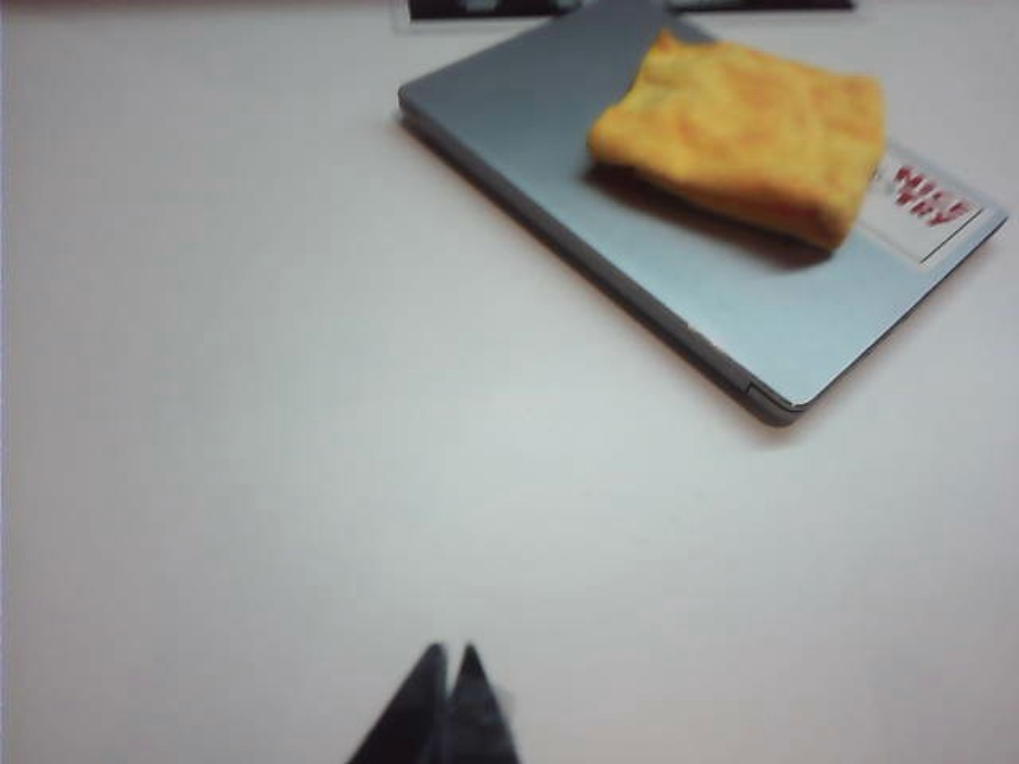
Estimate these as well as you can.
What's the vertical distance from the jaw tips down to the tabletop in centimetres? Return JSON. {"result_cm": 20}
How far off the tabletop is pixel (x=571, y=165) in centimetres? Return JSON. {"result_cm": 2}
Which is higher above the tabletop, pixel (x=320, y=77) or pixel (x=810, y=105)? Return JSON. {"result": "pixel (x=810, y=105)"}
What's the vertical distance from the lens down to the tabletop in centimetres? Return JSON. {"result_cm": 30}
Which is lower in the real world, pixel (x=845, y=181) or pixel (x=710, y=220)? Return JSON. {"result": "pixel (x=710, y=220)"}
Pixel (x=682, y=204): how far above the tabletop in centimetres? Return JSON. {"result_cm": 2}
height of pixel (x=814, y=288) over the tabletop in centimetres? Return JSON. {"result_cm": 2}
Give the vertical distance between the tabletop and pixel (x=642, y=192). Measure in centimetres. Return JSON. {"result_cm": 2}
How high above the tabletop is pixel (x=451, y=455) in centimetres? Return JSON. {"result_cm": 0}
